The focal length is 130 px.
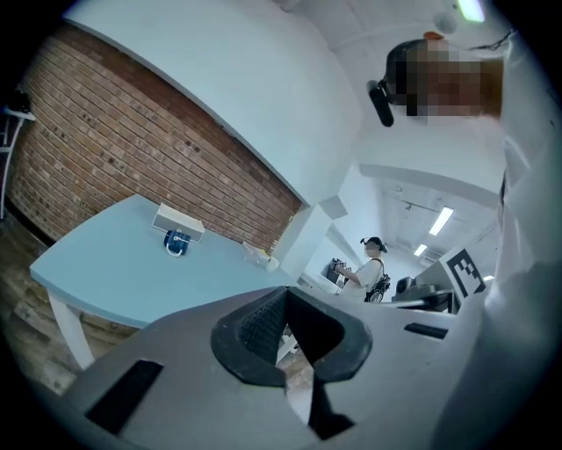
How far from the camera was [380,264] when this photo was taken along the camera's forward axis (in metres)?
1.283

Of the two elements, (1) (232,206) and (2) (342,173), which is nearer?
(1) (232,206)

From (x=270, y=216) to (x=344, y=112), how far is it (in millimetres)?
1511

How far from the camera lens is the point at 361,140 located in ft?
4.592

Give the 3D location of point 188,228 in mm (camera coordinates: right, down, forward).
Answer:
(-455, 29, 558)

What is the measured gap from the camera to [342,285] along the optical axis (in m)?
2.749

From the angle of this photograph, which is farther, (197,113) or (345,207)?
(345,207)

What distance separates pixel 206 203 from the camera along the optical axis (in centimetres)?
86.9

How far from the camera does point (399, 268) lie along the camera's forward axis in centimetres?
415.8

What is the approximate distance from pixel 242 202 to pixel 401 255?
6.318 meters

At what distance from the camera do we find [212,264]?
538 mm

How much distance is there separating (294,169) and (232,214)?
0.635m

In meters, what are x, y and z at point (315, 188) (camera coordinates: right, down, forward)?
(0.329, -0.347, 1.294)

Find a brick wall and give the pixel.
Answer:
(132, 149)

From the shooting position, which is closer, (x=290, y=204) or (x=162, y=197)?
(x=162, y=197)

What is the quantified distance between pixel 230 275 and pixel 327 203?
3.694 feet

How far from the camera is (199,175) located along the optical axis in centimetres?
78.1

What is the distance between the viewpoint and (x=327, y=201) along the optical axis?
4.276ft
